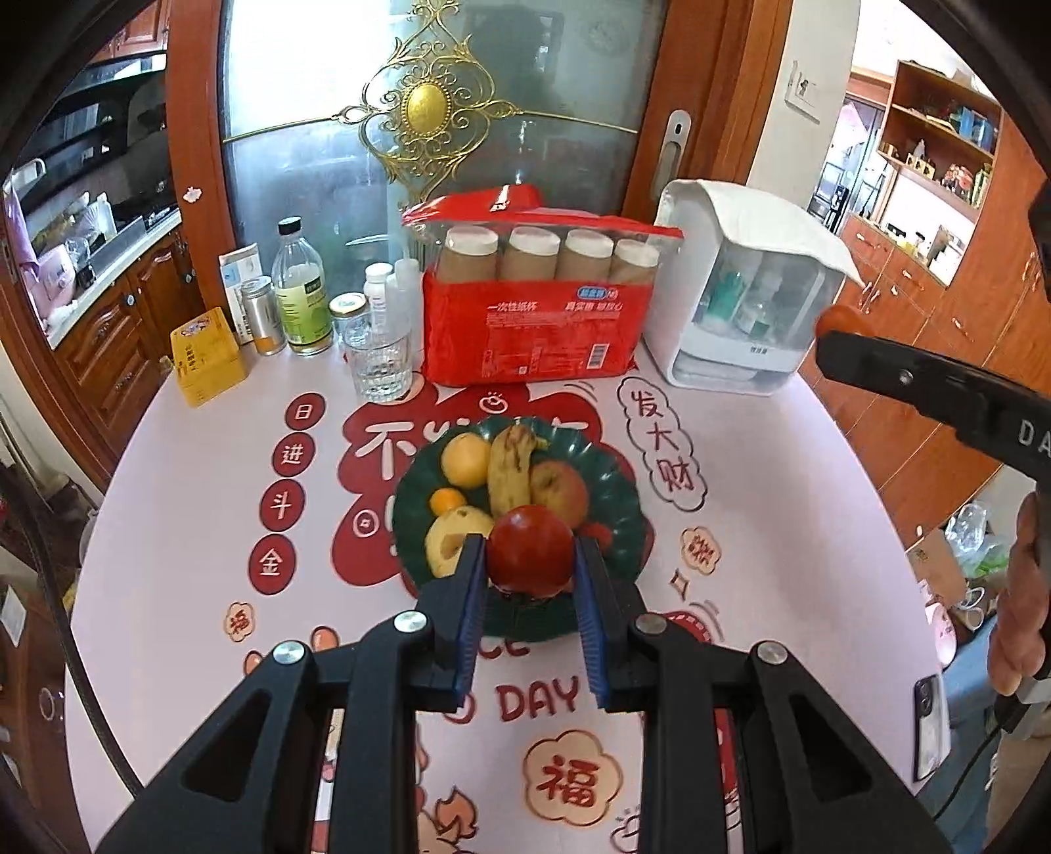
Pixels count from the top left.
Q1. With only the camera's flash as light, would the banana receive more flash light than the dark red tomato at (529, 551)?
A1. no

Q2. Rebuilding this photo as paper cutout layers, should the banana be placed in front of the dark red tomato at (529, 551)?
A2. no

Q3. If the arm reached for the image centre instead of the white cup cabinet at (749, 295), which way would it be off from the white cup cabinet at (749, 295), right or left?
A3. left

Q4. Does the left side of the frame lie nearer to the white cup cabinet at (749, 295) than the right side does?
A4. no

